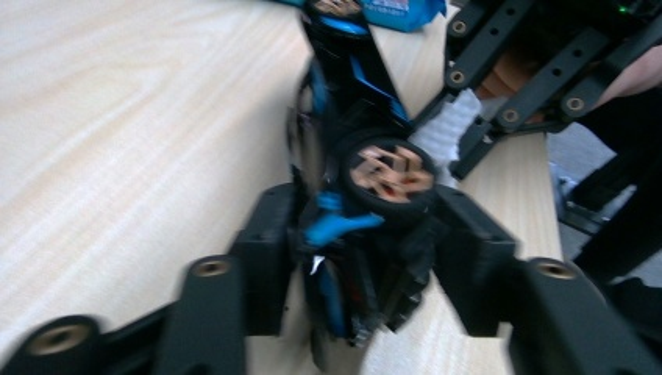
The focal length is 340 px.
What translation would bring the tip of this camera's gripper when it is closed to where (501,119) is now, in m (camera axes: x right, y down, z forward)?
(0.054, -0.033, 0.013)

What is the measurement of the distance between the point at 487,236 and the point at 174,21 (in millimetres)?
230

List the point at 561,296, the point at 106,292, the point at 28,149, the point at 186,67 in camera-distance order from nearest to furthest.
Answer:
1. the point at 561,296
2. the point at 106,292
3. the point at 28,149
4. the point at 186,67

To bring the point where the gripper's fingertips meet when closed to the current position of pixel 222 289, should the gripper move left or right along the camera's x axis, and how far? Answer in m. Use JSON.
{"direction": "left", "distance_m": 0.028}

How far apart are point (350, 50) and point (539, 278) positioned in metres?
0.078

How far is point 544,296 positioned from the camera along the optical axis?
5.8cm

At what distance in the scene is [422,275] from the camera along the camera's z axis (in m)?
0.068

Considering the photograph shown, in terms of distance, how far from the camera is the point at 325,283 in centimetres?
7.9

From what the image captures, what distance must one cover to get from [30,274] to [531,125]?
0.600 ft

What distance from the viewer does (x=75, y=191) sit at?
12.9 centimetres

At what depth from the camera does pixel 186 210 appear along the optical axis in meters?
0.136

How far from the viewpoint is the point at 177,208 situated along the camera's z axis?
0.135 meters

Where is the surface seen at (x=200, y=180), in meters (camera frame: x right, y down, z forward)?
(-0.056, -0.003, 0.146)

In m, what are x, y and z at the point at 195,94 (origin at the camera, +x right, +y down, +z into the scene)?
(-0.071, -0.049, 0.178)

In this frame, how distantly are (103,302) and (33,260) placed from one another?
0.028 m

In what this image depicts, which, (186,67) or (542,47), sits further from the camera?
(186,67)

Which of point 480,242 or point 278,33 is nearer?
point 480,242

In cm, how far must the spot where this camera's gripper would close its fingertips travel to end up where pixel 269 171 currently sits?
6.1

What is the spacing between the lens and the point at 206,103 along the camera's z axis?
17.6 cm

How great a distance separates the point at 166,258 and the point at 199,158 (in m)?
0.050

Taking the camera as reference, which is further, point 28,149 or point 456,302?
point 28,149

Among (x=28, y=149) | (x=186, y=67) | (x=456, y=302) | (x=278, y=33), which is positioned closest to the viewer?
(x=456, y=302)

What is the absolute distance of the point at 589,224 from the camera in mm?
1191

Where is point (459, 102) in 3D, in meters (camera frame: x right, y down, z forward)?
(0.046, -0.031, 0.121)

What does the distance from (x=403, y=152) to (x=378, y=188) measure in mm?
11

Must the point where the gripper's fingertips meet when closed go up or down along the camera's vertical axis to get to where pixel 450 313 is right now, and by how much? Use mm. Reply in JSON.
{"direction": "down", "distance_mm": 43}

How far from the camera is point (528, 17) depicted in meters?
0.134
